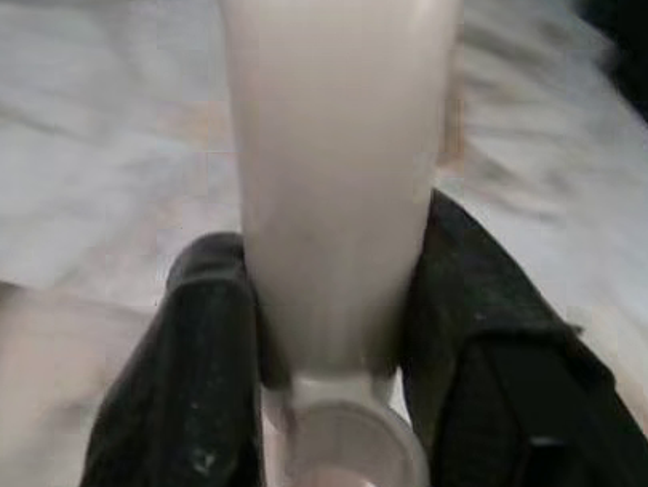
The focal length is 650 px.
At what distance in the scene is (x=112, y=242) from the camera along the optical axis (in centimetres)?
102.2

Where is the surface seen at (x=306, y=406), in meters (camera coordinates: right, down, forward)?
(-0.002, 0.020, 0.078)

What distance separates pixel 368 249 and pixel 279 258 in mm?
10

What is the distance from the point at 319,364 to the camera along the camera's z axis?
3.12 inches

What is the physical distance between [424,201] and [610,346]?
1.034 meters

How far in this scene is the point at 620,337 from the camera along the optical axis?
1025mm

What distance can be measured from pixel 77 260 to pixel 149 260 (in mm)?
113

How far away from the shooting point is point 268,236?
73 mm

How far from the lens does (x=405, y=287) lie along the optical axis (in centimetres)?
7.8

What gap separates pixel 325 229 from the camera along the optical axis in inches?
2.75

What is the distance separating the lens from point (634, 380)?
0.974 meters

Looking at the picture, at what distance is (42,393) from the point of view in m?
0.837

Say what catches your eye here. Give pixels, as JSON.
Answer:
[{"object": "dustpan handle", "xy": [338, 136]}]

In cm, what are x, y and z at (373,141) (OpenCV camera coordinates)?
(0.5, -1.0, 6.5)

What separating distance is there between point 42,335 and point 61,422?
5.52 inches
